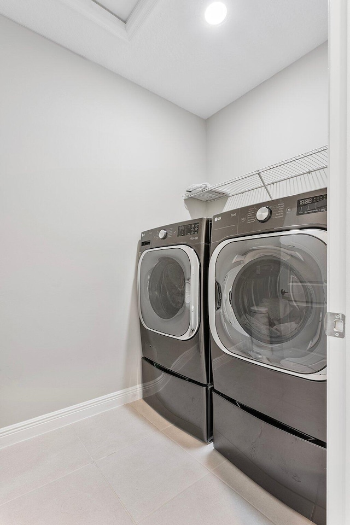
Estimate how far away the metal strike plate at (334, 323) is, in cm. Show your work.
Opposite edges: (334, 312), (334, 337)
Real size ≈ 6.3 cm
Apparent size = 337 - 312 = 25 px
Focal length ≈ 270 px
Depth = focal length × real size / apparent size = 270 × 6.3 / 25 = 68.0 cm
